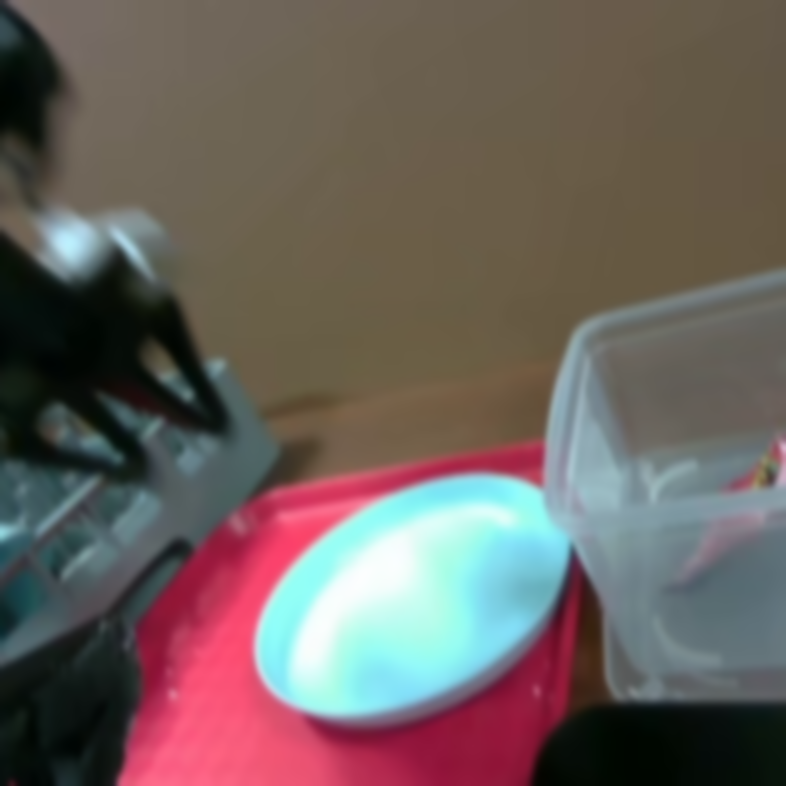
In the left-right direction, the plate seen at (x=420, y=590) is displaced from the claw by 3cm left.
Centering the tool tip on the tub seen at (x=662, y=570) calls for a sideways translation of 7cm right.
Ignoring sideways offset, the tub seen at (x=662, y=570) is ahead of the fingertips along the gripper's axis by 14cm.
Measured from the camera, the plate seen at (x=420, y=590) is 41cm away.
